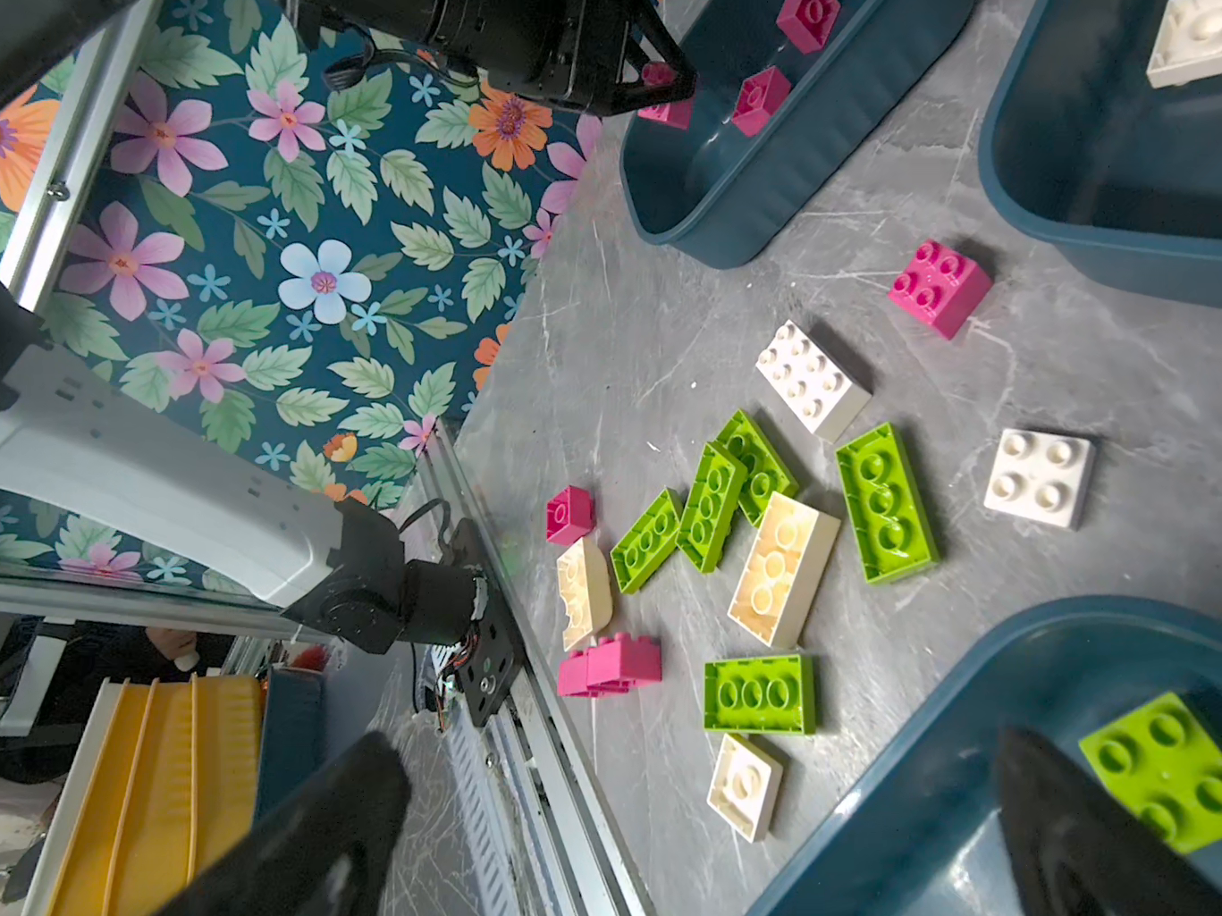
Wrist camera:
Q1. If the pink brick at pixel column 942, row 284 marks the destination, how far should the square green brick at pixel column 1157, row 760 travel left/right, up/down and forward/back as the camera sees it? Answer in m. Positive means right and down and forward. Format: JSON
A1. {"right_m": -0.017, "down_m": -0.148, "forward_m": 0.103}

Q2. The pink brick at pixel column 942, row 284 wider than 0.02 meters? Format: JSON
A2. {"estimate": true}

